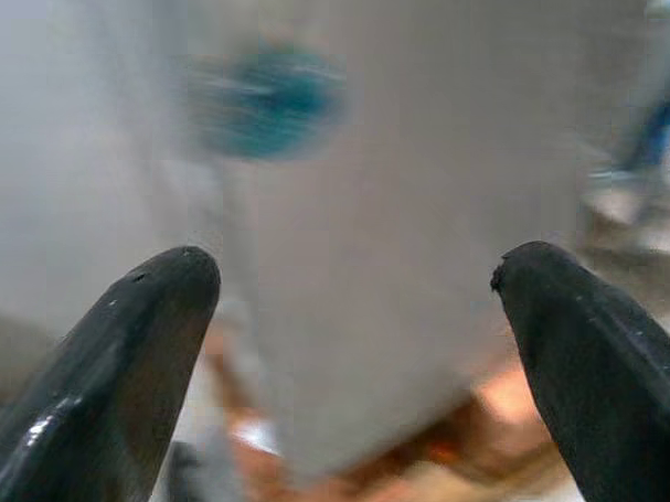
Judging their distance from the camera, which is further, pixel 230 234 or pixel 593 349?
pixel 230 234

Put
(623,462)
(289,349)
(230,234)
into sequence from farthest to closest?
1. (289,349)
2. (230,234)
3. (623,462)

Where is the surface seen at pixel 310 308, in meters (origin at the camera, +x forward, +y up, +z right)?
(0.364, -0.046, -0.020)

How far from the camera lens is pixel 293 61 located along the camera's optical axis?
0.783 feet

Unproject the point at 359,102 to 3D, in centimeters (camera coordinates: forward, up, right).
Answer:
(27.6, 9.2, 1.5)

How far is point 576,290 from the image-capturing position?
77mm

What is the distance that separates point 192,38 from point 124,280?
0.565ft

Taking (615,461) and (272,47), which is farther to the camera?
(272,47)

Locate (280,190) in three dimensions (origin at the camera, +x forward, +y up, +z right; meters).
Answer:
(0.284, 0.039, -0.035)

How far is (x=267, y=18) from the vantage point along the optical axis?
0.722 feet

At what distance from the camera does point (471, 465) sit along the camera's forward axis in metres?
0.767

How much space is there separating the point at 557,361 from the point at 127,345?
0.232 feet

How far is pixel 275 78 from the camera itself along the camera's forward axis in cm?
23.9

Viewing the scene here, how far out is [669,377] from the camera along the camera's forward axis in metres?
0.060

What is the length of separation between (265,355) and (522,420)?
45.3 cm

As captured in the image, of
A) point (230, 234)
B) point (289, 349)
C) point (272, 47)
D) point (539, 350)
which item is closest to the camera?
point (539, 350)

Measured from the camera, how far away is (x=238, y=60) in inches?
8.85

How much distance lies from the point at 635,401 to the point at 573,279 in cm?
2.3

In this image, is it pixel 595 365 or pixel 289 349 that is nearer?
pixel 595 365

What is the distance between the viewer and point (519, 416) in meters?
0.654

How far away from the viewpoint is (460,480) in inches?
30.62

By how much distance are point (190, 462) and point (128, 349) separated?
35.00 inches

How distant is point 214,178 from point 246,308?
0.367 ft
